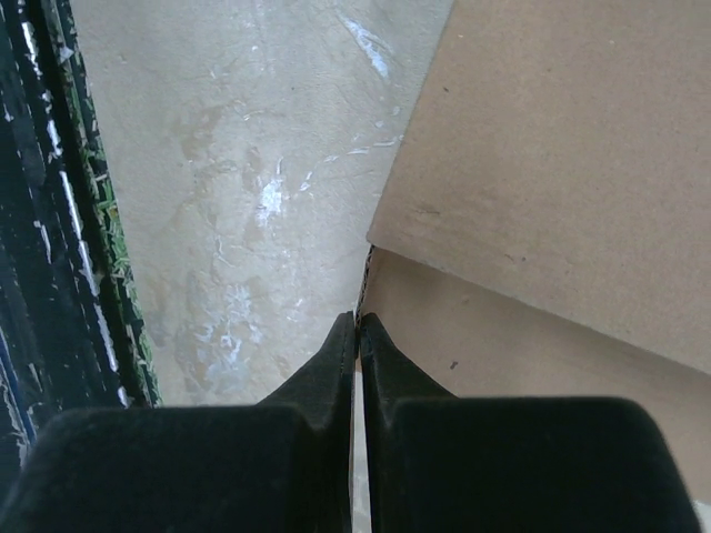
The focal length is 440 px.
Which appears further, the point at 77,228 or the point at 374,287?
the point at 77,228

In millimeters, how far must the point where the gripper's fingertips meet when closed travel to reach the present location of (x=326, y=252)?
43

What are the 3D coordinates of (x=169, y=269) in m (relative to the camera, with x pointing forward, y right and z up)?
(0.198, -0.088, 0.002)

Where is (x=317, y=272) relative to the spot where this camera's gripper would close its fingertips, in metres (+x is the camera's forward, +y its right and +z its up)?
(0.036, -0.018, 0.016)

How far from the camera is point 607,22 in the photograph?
9.1 cm

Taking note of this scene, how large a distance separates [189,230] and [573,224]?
0.154 metres

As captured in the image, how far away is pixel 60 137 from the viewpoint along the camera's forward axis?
186 millimetres

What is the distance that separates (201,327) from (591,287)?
16.5cm

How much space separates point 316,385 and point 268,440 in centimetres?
5.3

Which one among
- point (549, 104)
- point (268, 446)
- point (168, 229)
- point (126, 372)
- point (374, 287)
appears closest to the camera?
point (268, 446)

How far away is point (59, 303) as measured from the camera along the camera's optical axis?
0.684ft

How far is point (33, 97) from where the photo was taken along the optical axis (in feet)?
0.593

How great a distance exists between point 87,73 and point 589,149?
19.1cm

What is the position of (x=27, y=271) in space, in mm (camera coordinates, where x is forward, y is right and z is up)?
(205, -160, 1)

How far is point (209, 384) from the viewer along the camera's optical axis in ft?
0.697

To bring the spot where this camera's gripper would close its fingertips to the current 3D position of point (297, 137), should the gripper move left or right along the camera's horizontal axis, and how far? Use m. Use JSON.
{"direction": "left", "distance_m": 0.025}

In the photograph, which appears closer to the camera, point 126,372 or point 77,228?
point 77,228

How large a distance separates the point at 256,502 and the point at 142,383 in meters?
0.222

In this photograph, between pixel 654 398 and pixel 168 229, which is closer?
pixel 654 398

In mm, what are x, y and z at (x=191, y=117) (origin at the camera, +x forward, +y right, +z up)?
(176, -69, 63)

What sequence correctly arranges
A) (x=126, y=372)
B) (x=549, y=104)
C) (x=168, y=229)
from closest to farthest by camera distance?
(x=549, y=104)
(x=168, y=229)
(x=126, y=372)

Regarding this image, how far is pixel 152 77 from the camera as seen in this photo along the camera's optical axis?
174mm

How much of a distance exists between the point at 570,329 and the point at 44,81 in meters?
0.230

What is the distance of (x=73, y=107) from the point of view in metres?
0.182

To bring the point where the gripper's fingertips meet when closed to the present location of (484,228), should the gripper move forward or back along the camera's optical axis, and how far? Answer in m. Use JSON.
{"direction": "back", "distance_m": 0.046}

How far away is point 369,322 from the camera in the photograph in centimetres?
13.0

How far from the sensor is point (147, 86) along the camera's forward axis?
17.5 centimetres
